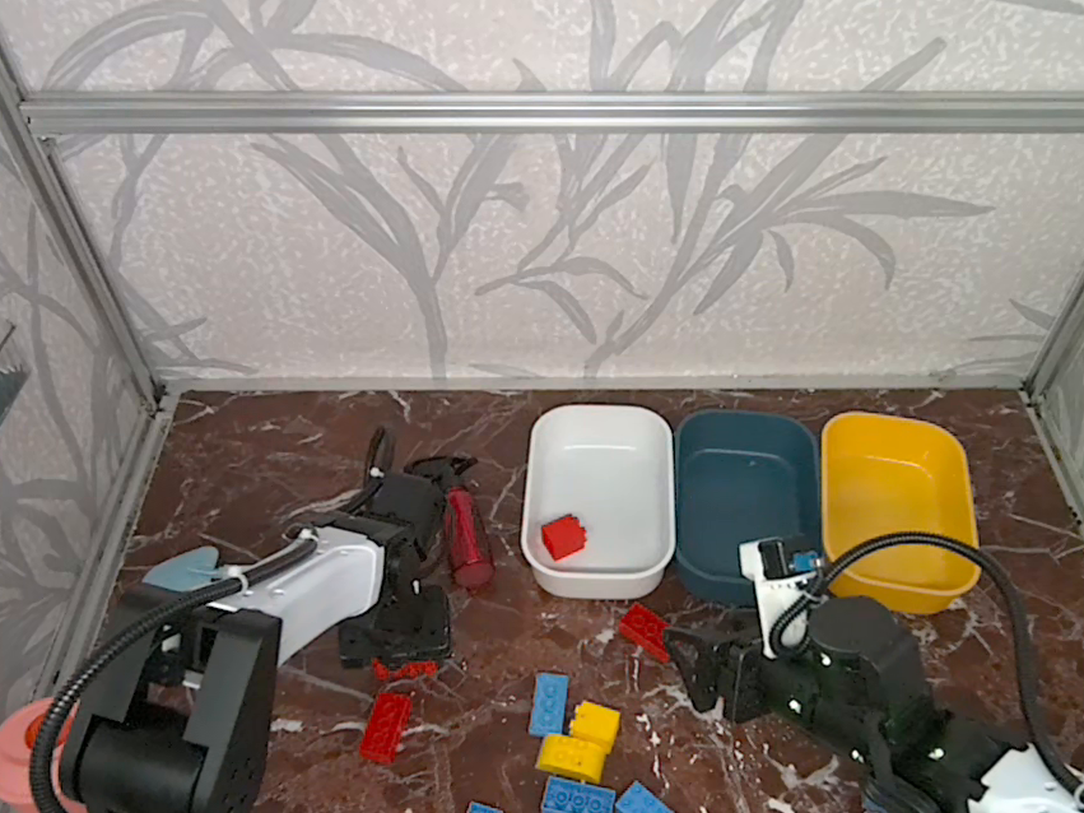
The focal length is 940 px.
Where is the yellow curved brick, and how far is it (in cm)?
(581, 758), 89.5 cm
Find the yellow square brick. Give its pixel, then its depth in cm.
(590, 719), 90.7 cm
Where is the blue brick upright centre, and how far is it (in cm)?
(552, 692), 95.6 cm
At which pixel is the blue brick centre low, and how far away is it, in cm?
(584, 803), 86.3 cm
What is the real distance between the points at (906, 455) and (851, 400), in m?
0.142
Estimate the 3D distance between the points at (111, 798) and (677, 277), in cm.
86.4
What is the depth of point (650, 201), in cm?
106.9
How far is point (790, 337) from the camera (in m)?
1.227
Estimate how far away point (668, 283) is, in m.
1.161
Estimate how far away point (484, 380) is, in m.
1.265
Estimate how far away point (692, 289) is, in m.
1.168
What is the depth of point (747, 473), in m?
1.134
